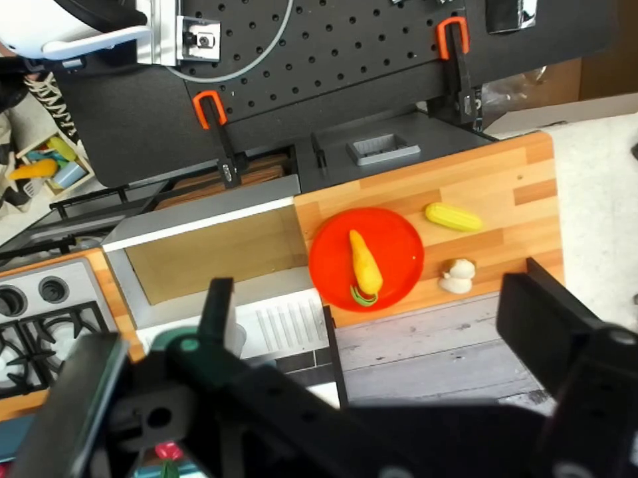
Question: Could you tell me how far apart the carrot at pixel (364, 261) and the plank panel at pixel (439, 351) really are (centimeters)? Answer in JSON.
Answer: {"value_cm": 17.4}

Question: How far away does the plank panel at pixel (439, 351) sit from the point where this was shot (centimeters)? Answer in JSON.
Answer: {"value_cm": 73.3}

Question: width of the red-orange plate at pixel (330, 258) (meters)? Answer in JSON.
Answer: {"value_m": 0.184}

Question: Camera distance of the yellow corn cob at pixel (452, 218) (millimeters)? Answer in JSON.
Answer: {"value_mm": 749}

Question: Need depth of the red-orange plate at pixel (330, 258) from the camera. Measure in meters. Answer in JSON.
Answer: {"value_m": 0.789}

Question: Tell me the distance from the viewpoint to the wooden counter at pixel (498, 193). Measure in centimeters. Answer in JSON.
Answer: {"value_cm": 76.3}

